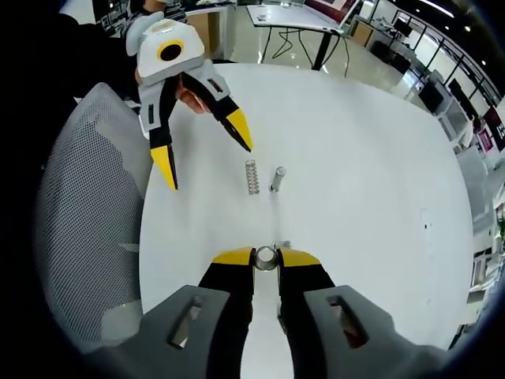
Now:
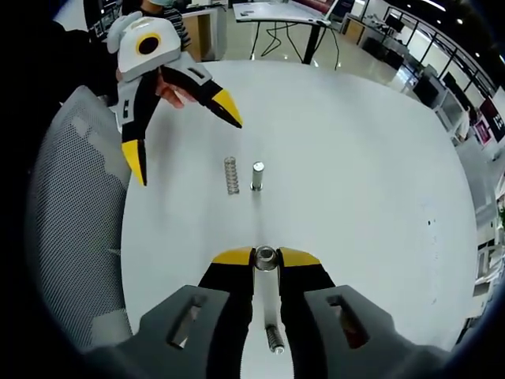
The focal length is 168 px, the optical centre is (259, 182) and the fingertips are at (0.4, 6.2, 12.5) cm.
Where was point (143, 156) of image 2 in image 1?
[172, 161]
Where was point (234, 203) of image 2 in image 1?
[253, 203]
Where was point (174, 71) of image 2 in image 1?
[195, 80]
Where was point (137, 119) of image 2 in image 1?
[163, 124]
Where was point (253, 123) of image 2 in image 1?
[265, 129]
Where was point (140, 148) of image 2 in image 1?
[170, 154]
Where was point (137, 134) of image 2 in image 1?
[165, 140]
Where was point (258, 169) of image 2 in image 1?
[281, 173]
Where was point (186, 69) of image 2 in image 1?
[206, 81]
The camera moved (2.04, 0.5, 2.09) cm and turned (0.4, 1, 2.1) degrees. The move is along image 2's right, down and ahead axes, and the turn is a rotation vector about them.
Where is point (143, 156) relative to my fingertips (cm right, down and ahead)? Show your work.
In image 1: (172, 161)
Lens distortion: too large to triangulate
Estimated depth ≈ 14.1 cm
Right of the camera ≈ -12.0 cm
Down from the camera ≈ -2.6 cm
From the fingertips = (right, down, depth) − fingertips = (-12.0, -2.6, 14.1) − (0.4, 6.2, 12.5) = (-12.4, -8.8, 1.6) cm
Is that point where the fingertips would close? no
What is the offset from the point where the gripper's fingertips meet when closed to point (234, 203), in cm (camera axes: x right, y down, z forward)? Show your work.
In image 1: (253, 203)
Lens distortion: small
With the camera's turn undone = (253, 203) rotated by (-0.4, -1, -2.1) degrees = (251, 204)
Disparity in x = 251 − 234 = 17 px
Pixels from centre = 251 − 259 = -8 px
Depth = (focal length × move right − pixels from centre × move ahead) / disparity = (168 × 2.04 − (-8) × 2.09) / 17 = (342.72 − (-16.72)) / 17 = 359.44 / 17 = 21.1 cm
Right of the camera = (x − centre x) × depth / focal length = (234 − 259) × 21.1 / 168 = -3.1 cm
Down from the camera = (y − centre y) × depth / focal length = (203 − 182) × 21.1 / 168 = 2.6 cm
From the fingertips = (right, down, depth) − fingertips = (-3.1, 2.6, 21.1) − (0.4, 6.2, 12.5) = (-3.5, -3.6, 8.6) cm
Is that point where the fingertips would close? no
